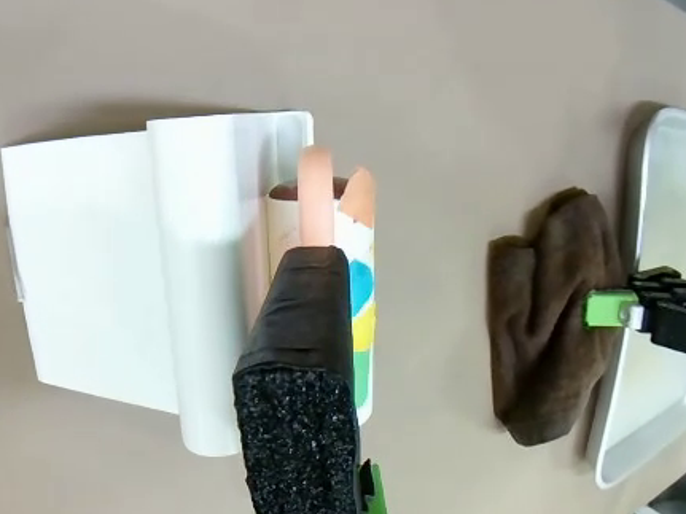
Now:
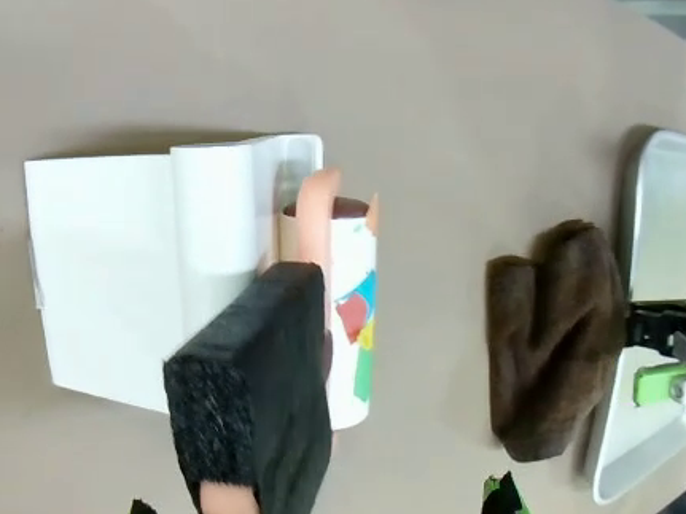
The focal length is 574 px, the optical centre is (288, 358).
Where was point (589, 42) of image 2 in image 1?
[593, 15]
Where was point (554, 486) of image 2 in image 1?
[555, 470]
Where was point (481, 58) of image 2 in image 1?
[481, 30]
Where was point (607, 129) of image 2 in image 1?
[612, 107]
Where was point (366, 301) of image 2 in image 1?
moved
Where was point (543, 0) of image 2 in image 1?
out of view
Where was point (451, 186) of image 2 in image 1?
[451, 164]
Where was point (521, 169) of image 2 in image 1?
[523, 146]
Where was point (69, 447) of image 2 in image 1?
[56, 442]
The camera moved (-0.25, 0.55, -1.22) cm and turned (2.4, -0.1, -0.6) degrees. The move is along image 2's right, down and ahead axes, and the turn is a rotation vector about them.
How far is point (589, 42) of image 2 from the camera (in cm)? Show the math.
Match in image 1: (593, 15)
Lens distortion: too large to triangulate
Depth by eye ≈ 34.2 cm
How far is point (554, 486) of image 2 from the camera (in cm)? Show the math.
Match in image 1: (555, 470)
Lens distortion: too large to triangulate
Depth by eye ≈ 50.0 cm
